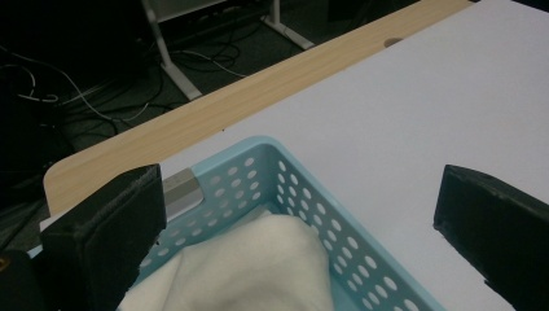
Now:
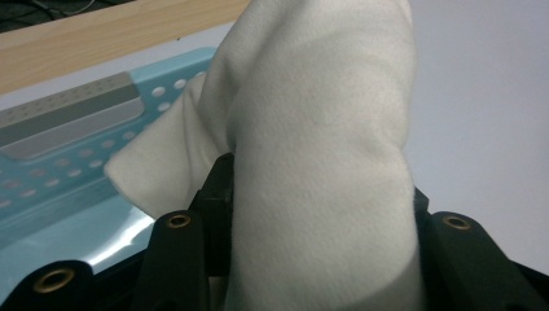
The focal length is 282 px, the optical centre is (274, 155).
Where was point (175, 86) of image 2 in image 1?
[228, 173]
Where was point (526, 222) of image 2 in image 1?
out of view
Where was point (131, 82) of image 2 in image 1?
[193, 176]
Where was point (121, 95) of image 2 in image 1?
[185, 188]
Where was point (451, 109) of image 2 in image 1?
[494, 152]
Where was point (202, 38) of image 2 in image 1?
[242, 126]
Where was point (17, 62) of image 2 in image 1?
[97, 171]
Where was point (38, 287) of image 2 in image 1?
on the gripper
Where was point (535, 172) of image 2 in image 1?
out of view
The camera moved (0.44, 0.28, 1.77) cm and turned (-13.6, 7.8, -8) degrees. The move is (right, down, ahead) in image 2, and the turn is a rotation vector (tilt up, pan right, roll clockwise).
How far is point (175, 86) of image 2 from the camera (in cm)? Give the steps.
In image 1: (228, 173)
Lens distortion: small
Without the rotation = (228, 173) rotated by (13.6, -7.8, 8) degrees = (189, 95)
Parallax in x = 189 - 175 = 14 px
Pixels from centre = 189 - 274 = -85 px
Depth = (focal length * move right - pixels from centre * move ahead) / parallax = (282 * 0.44 - (-85) * 1.77) / 14 = (124.08 - (-150.45)) / 14 = 274.53 / 14 = 19.6 cm
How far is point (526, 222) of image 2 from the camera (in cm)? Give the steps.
In image 1: out of view, so can't triangulate
Depth ~ 27.2 cm
